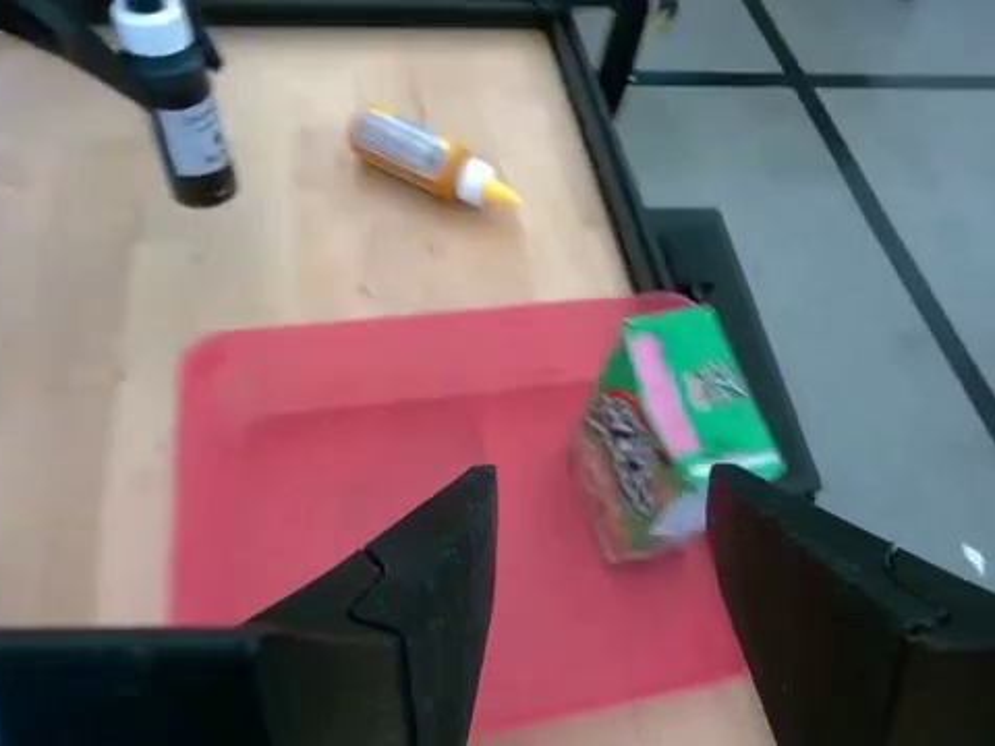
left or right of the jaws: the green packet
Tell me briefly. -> Right, that's it.
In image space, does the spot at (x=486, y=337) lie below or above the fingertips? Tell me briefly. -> In the photo, the spot at (x=486, y=337) is above the fingertips.
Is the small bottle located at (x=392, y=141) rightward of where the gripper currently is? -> no
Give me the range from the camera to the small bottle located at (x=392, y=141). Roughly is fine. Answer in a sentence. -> I'd say 431 millimeters.
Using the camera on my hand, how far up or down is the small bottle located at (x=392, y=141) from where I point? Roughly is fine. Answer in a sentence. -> That's 45 millimeters up, gripper frame.
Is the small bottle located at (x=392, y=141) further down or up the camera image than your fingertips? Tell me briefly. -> The small bottle located at (x=392, y=141) is further up in the camera image.
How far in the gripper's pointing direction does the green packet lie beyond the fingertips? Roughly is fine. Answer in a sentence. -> The green packet is 137 millimeters ahead.
